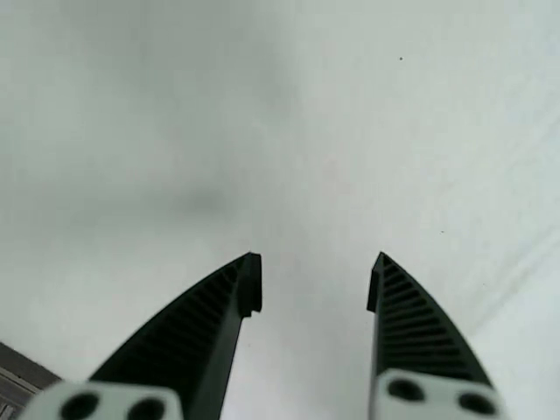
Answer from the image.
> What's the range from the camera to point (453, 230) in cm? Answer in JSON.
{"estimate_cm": 18.2}
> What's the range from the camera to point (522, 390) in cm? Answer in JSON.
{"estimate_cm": 21.0}
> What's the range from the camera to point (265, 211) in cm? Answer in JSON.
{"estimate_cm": 18.3}
